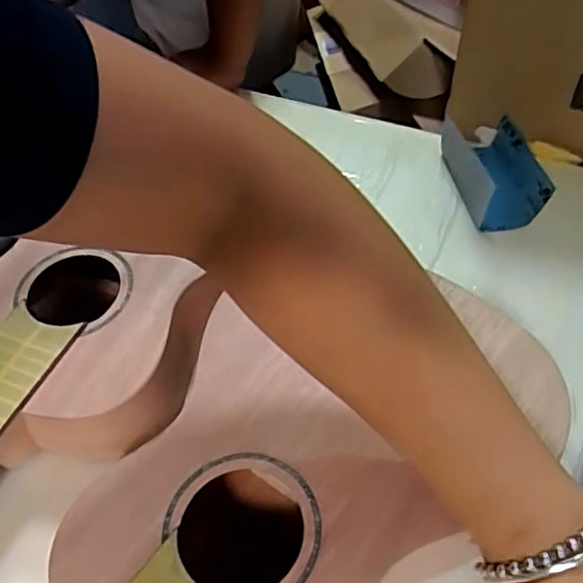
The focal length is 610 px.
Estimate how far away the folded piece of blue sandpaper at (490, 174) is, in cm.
53.2
